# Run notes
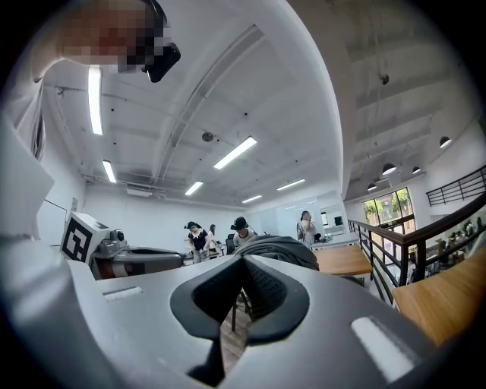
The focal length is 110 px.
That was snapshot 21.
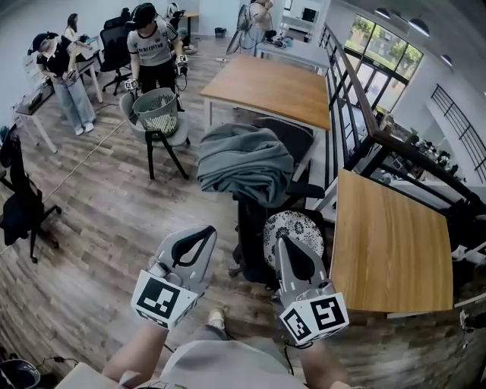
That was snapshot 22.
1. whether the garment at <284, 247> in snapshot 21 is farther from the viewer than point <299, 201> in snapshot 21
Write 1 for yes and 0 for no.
0
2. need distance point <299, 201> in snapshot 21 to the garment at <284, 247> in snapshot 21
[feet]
17.1 feet or so.
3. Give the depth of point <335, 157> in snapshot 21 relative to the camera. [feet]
Depth: 11.8 feet.
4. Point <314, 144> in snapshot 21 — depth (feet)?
10.5 feet.
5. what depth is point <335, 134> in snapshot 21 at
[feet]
Approximately 8.6 feet.
